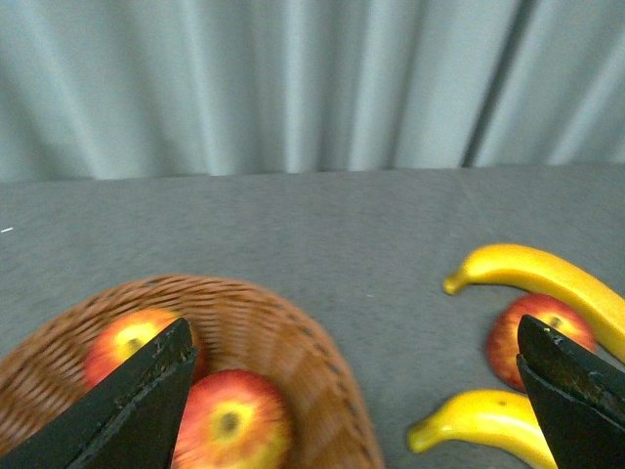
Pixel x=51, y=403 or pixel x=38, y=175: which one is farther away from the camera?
Pixel x=38, y=175

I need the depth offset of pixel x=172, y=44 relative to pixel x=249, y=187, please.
-3.5 inches

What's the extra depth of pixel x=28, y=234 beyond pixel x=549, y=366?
13.0 inches

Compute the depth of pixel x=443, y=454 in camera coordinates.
10.9 inches

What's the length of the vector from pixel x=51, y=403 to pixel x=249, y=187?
12.2 inches

